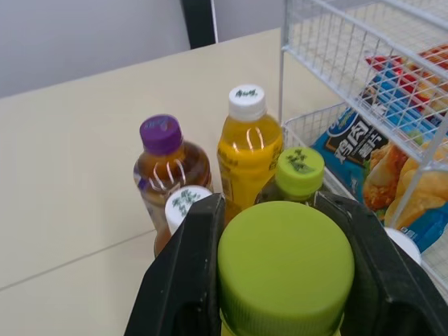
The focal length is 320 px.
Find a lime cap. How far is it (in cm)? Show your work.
Pixel: (285, 269)
Opposite edges: (220, 282), (352, 282)
Size in pixels = 352 - 220 = 132 px
Real size ~ 2.7 cm
Depth = focal length * real size / size in pixels = 320 * 2.7 / 132 = 6.5 cm
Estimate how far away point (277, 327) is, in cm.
6.2
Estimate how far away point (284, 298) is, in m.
0.062
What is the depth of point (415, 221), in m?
0.271
